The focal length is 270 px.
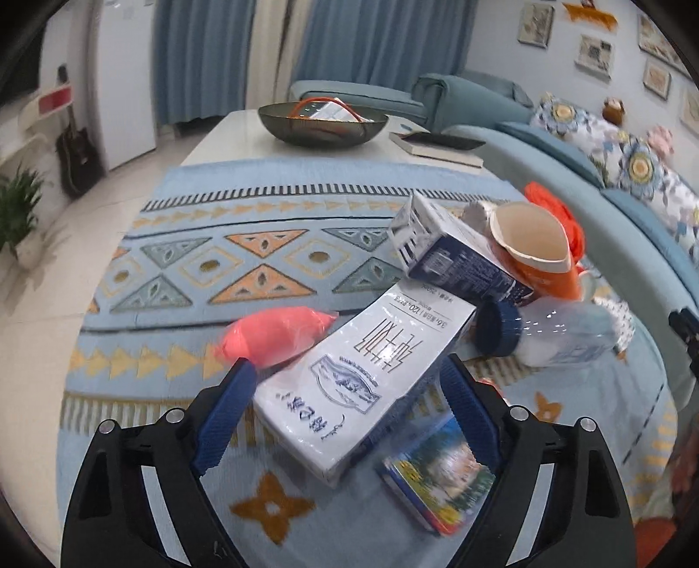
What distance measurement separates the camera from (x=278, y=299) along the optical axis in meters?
0.202

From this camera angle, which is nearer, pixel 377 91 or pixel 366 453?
pixel 366 453

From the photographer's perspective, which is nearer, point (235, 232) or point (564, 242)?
point (564, 242)

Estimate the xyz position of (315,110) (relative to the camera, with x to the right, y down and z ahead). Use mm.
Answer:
(-85, -444, 558)

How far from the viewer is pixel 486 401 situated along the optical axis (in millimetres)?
75

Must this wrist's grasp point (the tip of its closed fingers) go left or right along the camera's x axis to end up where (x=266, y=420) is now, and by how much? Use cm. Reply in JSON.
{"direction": "left", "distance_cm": 3.8}

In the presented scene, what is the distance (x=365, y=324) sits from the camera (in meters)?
0.143

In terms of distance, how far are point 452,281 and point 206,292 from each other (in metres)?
0.185

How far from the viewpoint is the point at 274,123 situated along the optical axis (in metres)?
0.395

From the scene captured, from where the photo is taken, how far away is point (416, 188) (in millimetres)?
389

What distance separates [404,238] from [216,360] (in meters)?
0.147

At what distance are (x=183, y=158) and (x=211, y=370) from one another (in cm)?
190.1

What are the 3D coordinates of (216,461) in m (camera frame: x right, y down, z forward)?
(-0.042, 0.054, 0.064)

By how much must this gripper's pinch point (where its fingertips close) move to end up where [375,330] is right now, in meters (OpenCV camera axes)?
(0.013, -0.014, 0.009)

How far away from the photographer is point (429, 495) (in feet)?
0.332

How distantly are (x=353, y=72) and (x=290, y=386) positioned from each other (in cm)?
253.5

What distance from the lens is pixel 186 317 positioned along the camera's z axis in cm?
17.7

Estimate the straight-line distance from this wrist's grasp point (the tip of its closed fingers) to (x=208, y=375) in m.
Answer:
0.095

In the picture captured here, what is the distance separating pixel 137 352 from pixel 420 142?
0.657m

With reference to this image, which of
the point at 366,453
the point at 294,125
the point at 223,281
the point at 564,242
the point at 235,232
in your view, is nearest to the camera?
the point at 366,453

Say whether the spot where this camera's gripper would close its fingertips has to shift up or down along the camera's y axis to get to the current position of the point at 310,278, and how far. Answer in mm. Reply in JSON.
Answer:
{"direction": "up", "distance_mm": 44}

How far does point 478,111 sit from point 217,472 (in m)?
1.632

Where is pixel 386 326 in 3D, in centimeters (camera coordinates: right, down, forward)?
(1.9, 1.9, 14.0)

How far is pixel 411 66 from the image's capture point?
1.772 m

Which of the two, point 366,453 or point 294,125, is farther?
point 294,125

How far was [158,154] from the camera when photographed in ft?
4.907

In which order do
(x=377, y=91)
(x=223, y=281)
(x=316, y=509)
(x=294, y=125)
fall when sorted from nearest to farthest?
(x=316, y=509) → (x=223, y=281) → (x=294, y=125) → (x=377, y=91)
